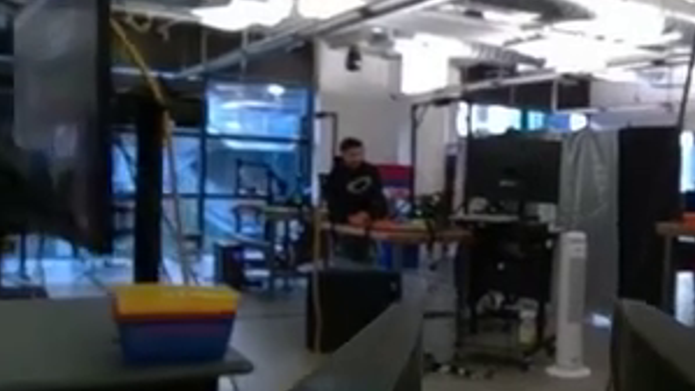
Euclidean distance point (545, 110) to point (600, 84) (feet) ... 1.5
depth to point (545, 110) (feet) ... 17.8
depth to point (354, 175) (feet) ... 17.6
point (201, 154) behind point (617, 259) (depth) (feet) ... 2.7
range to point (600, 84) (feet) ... 17.7
